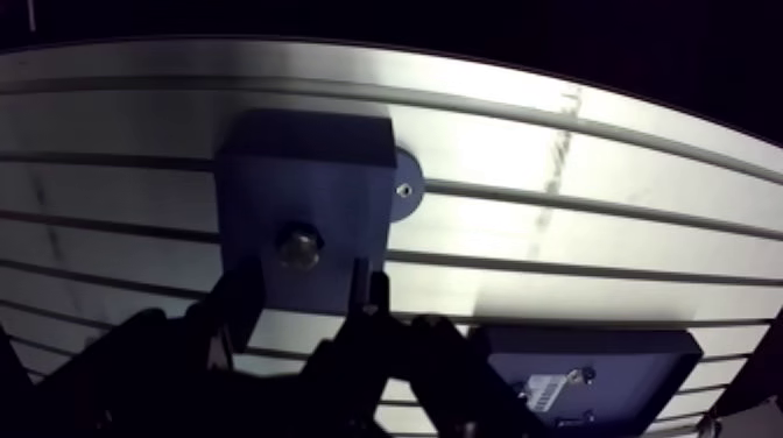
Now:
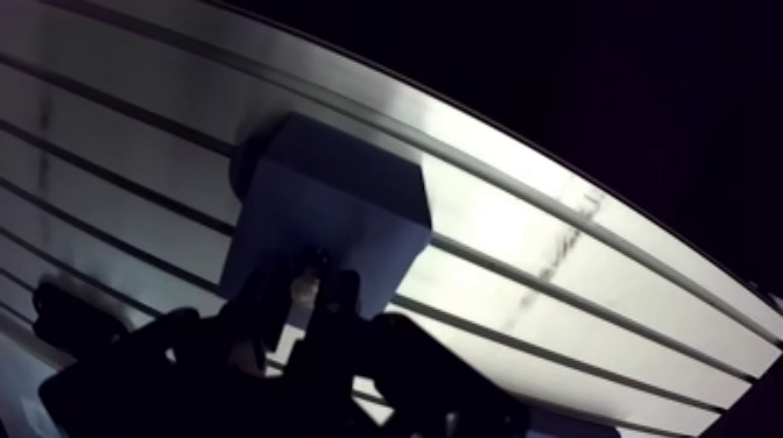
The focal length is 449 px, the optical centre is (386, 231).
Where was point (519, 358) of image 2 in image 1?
[557, 282]
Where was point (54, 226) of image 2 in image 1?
[80, 290]
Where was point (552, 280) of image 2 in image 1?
[560, 191]
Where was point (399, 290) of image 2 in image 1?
[410, 247]
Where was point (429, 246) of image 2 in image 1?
[425, 194]
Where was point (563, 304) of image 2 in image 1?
[582, 213]
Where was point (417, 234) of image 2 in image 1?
[383, 177]
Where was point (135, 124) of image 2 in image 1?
[117, 171]
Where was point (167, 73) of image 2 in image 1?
[127, 116]
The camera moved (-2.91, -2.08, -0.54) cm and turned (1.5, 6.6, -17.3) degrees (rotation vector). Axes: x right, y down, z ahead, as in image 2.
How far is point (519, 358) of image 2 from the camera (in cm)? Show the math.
Same point in image 1: (557, 282)
Lens distortion: too large to triangulate
Estimated depth ≈ 30.9 cm
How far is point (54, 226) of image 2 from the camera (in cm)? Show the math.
Same point in image 1: (80, 290)
Lens distortion: too large to triangulate
Estimated depth ≈ 26.6 cm
